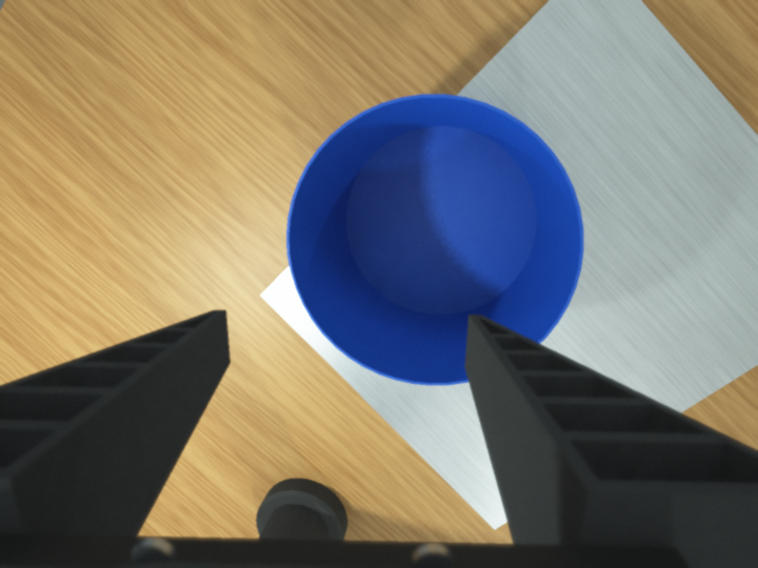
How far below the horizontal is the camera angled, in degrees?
71
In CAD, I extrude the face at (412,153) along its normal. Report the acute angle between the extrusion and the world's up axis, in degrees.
0
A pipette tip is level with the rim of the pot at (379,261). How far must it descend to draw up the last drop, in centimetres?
9.9
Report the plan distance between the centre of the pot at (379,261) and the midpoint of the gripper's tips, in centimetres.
1.2
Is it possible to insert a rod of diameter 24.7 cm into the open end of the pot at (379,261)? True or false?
False.
